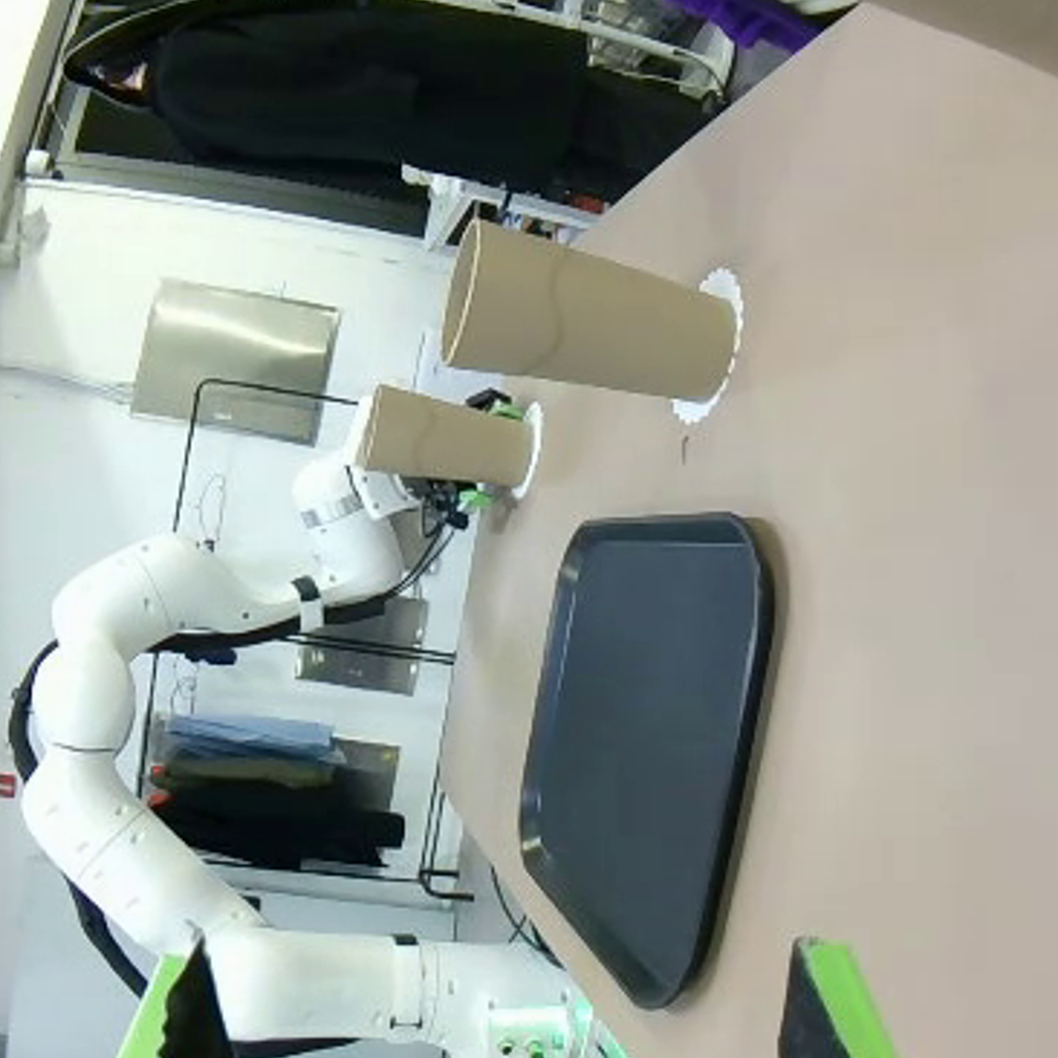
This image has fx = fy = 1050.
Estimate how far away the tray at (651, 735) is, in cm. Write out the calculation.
Real span ≈ 26.4 cm
Edge pixels: (607, 970), (684, 514)
Span in the image = √((684 − 607)² + (970 − 514)²) = 462 px
Depth = focal length × real span ÷ span in the image = 1050 × 26.4 ÷ 462 = 60.0 cm
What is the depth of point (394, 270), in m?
4.286
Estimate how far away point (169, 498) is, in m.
4.214
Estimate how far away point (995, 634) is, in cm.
33.0
